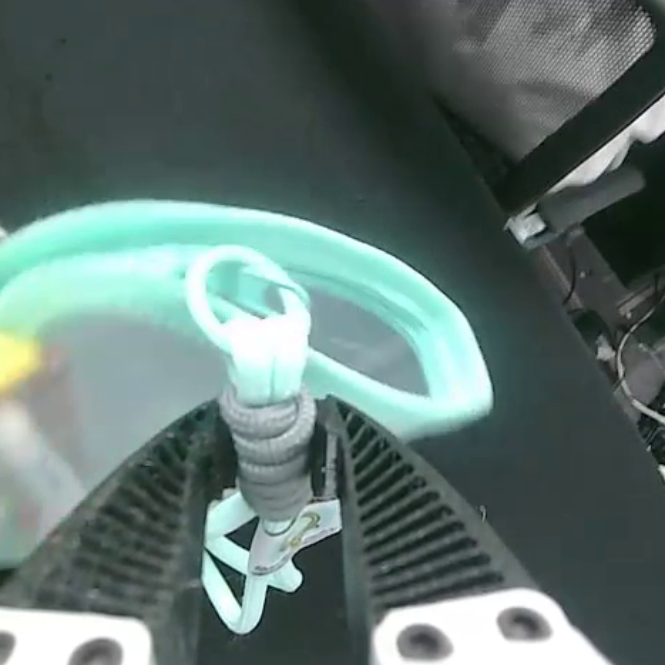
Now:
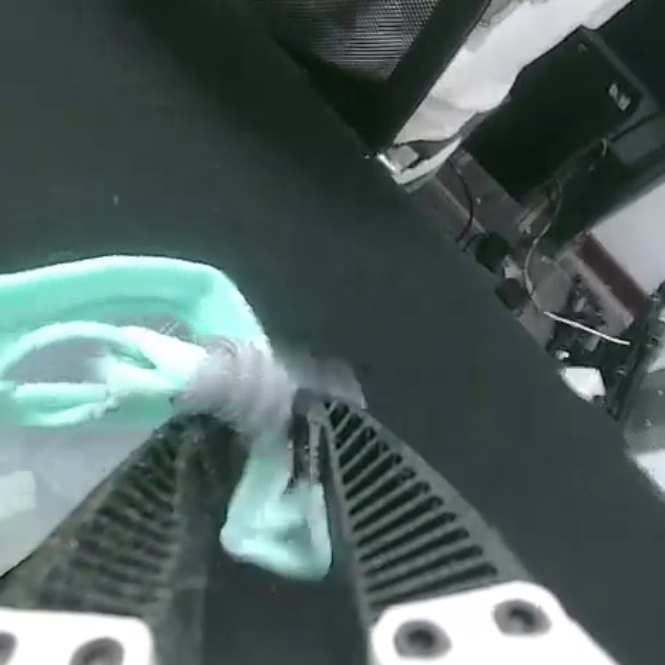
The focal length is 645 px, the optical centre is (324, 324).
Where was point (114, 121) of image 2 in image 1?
[318, 176]
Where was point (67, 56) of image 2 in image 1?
[291, 112]
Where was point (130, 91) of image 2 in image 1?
[335, 153]
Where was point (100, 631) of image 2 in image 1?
on the gripper
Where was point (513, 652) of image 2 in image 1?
on the gripper
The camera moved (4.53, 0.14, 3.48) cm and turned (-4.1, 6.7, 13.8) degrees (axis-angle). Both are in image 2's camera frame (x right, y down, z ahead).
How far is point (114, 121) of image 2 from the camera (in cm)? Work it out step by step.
Match in image 1: (318, 176)
Lens distortion: small
Without the rotation = (318, 176) rotated by (4.1, -6.7, -13.8) degrees = (200, 140)
Parallax in x = 200 − 114 = 86 px
Pixels from centre = 200 − 324 = -124 px
Depth = (focal length × move right − pixels from centre × move ahead) / parallax = (645 × 4.53 − (-124) × 3.48) / 86 = (2921.85 − (-431.52)) / 86 = 3353.37 / 86 = 39.0 cm
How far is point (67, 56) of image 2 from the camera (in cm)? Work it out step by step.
Match in image 1: (291, 112)
Lens distortion: small
Without the rotation = (291, 112) rotated by (4.1, -6.7, -13.8) degrees = (155, 80)
Parallax in x = 155 − 67 = 88 px
Pixels from centre = 155 − 324 = -169 px
Depth = (focal length × move right − pixels from centre × move ahead) / parallax = (645 × 4.53 − (-169) × 3.48) / 88 = (2921.85 − (-588.12)) / 88 = 3509.97 / 88 = 39.9 cm
